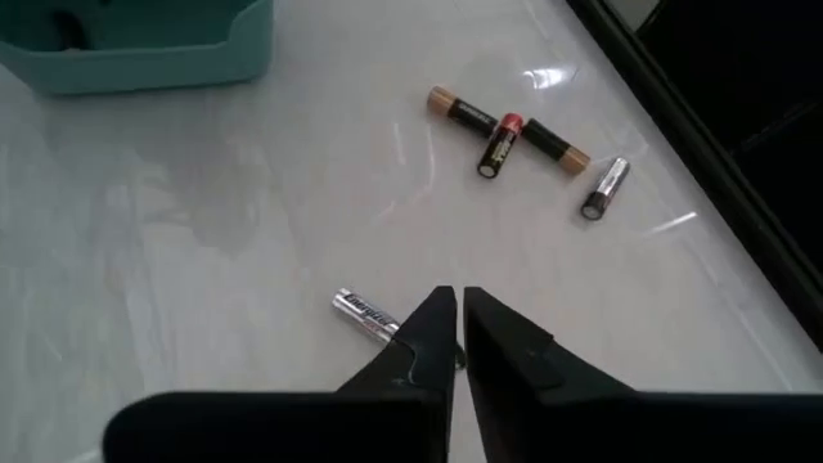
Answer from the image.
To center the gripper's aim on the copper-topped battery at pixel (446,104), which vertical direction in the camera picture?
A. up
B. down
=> A. up
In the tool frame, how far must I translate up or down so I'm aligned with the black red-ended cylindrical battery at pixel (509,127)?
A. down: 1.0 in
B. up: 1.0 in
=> B. up: 1.0 in
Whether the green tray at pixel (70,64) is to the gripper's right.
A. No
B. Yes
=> A. No
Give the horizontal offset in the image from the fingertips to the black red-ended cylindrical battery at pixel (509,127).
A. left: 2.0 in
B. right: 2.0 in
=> B. right: 2.0 in
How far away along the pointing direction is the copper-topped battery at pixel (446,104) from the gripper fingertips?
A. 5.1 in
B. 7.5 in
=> B. 7.5 in
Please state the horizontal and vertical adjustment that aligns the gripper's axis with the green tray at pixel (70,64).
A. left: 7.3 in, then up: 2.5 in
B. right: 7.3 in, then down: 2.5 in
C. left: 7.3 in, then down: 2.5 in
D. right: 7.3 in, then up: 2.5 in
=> A. left: 7.3 in, then up: 2.5 in
